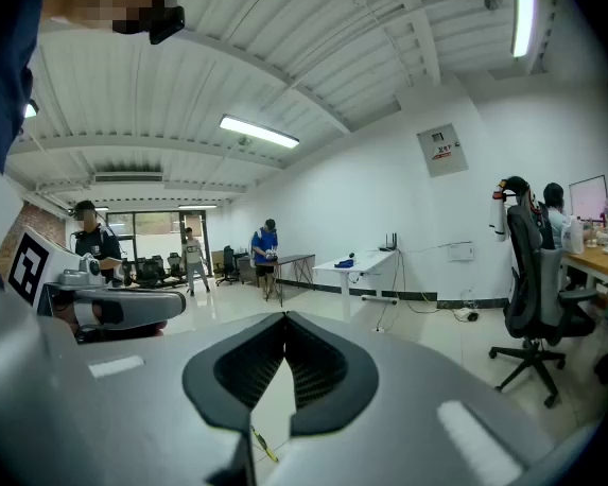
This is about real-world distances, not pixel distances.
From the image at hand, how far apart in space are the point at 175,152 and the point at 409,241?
3532 millimetres

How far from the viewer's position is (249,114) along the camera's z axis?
1.642 m

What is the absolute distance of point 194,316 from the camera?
204.9 cm

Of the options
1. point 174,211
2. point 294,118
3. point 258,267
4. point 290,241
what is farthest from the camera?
point 174,211

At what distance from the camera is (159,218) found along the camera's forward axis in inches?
145.39

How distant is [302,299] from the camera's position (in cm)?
258.4

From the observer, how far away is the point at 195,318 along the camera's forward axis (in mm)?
1985

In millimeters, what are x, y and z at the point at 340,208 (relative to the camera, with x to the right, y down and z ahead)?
(580, -546, 2499)

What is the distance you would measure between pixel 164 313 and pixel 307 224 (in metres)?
2.885

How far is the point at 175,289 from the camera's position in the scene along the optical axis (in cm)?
342.9

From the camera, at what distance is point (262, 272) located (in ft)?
9.037

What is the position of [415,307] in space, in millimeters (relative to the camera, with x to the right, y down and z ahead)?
(1374, 794, 1720)

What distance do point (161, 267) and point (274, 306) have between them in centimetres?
382.6

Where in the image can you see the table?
(360, 261)

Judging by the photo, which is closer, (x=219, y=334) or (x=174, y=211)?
(x=219, y=334)

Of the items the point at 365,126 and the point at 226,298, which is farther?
the point at 226,298

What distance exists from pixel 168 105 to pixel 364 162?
8.680 ft

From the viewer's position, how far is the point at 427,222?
5.618 feet
